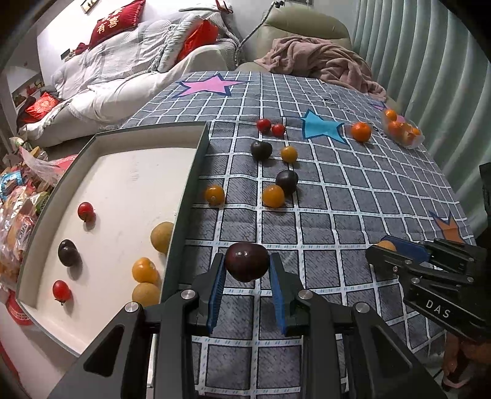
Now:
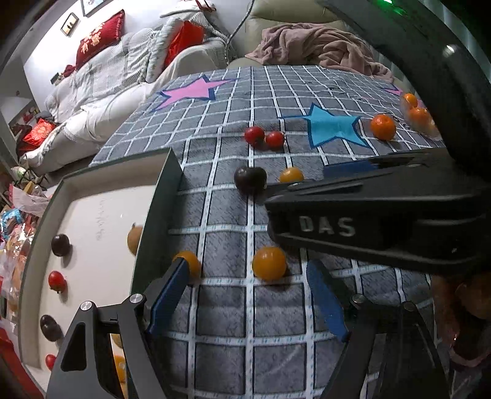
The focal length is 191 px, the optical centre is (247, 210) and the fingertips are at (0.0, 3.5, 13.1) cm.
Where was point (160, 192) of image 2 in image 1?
[200, 148]
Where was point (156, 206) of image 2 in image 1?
[197, 159]
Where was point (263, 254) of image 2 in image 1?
[270, 188]
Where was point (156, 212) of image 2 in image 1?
[196, 164]
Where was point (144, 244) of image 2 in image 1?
[189, 182]
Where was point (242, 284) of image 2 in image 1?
[254, 209]
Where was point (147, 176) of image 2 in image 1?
[180, 141]
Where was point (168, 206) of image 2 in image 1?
[201, 162]
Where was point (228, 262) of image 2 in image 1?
[245, 195]
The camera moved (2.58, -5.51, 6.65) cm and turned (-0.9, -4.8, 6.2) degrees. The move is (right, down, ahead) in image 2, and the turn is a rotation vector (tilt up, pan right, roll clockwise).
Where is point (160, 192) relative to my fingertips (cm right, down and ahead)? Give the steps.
Same point in image 1: (200, 148)
Lens distortion: small
Without the rotation = (200, 148) rotated by (0.9, 4.8, -6.2) degrees = (210, 150)
Parallax in x = 210 - 160 = 50 px
Pixels from centre = 210 - 247 = -37 px
Depth = (focal length × move right - pixels from centre × move ahead) / parallax = (191 × 2.58 - (-37) × 6.65) / 50 = (492.78 - (-246.05)) / 50 = 738.83 / 50 = 14.8 cm
Right of the camera ≈ -7.3 cm
Down from the camera ≈ -1.5 cm
From the fingertips = (right, down, depth) - fingertips = (-7.3, -1.5, 14.8) - (0.0, 3.5, 13.1) = (-7.3, -5.0, 1.7) cm
Between the fingers? no
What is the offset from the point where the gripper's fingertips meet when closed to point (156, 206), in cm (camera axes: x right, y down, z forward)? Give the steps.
Same point in image 1: (197, 159)
Lens distortion: small
Without the rotation = (197, 159) rotated by (0.9, 4.8, -6.2) degrees = (208, 162)
Parallax in x = 208 - 156 = 52 px
Pixels from centre = 208 - 247 = -39 px
Depth = (focal length × move right - pixels from centre × move ahead) / parallax = (191 × 2.58 - (-39) × 6.65) / 52 = (492.78 - (-259.35)) / 52 = 752.13 / 52 = 14.5 cm
Right of the camera ≈ -7.5 cm
Down from the camera ≈ -0.3 cm
From the fingertips = (right, down, depth) - fingertips = (-7.5, -0.3, 14.5) - (0.0, 3.5, 13.1) = (-7.5, -3.8, 1.4) cm
Between the fingers? no
